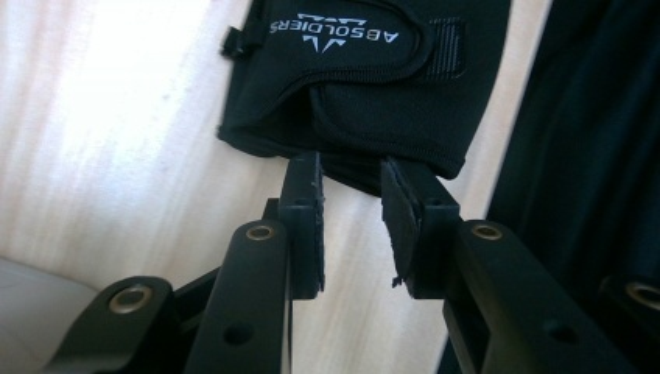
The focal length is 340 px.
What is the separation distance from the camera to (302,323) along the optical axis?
0.523ft

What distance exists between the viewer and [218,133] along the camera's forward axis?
0.146 metres

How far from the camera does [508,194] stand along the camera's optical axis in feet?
0.640

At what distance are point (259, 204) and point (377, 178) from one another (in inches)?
2.22

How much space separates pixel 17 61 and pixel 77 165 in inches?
2.06

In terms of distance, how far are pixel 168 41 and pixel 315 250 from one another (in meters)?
0.130

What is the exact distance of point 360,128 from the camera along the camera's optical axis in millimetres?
108

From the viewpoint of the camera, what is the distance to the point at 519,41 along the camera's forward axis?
173mm

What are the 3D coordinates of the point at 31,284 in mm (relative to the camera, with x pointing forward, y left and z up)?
(131, 116, -38)

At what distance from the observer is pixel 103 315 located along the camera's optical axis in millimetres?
55

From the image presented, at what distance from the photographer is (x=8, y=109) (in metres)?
0.148

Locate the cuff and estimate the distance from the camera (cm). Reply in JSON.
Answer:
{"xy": [351, 70], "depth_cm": 10.4}

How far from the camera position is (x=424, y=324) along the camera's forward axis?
0.166 metres

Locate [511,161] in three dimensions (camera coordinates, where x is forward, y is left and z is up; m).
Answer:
(0.197, -0.106, 0.015)

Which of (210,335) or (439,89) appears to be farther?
(439,89)

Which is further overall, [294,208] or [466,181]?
[466,181]

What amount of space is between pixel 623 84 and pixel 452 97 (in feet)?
0.495
